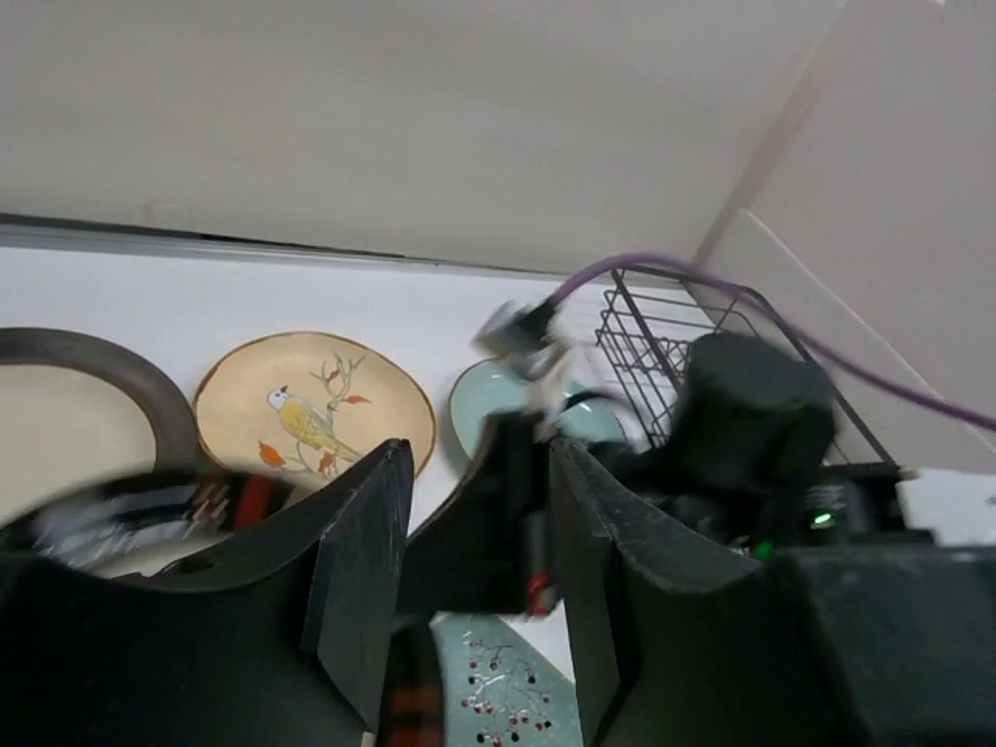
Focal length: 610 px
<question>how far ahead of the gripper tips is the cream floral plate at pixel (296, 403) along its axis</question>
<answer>About 238 mm.</answer>
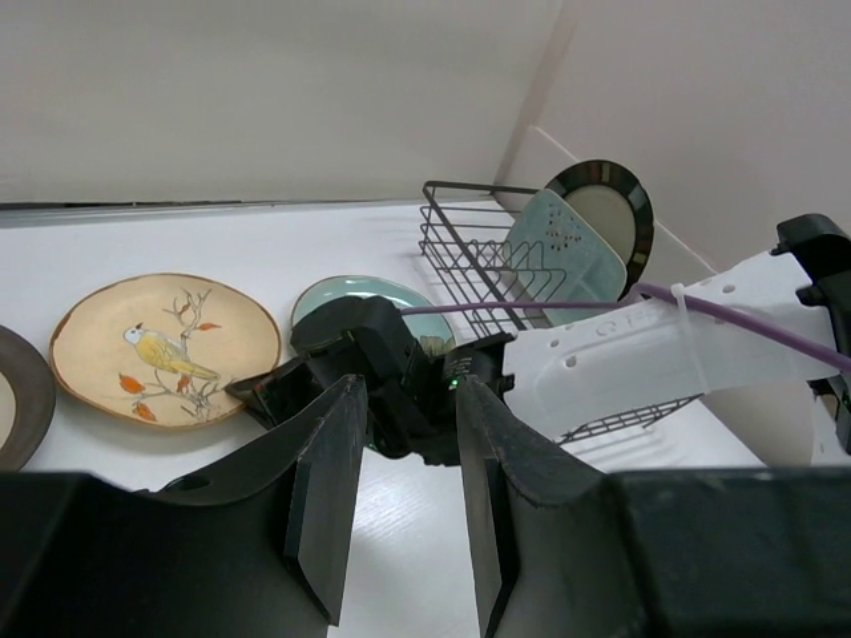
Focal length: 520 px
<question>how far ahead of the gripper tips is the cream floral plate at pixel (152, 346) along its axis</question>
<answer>About 219 mm.</answer>
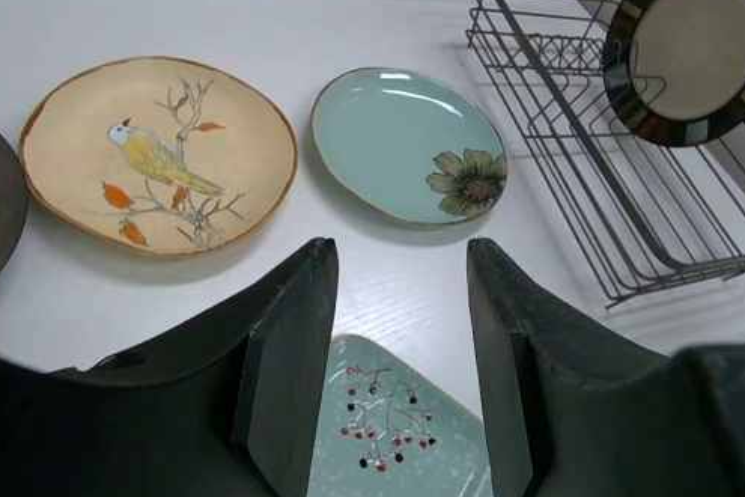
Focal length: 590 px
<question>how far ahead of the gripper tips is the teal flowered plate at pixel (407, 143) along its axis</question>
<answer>About 311 mm.</answer>
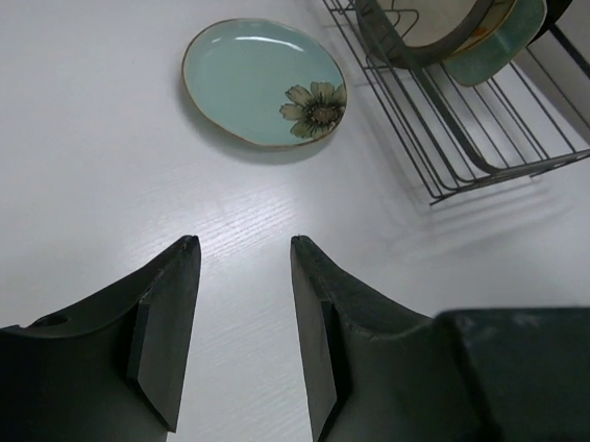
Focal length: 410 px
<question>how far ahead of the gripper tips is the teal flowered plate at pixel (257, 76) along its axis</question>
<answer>About 340 mm.</answer>
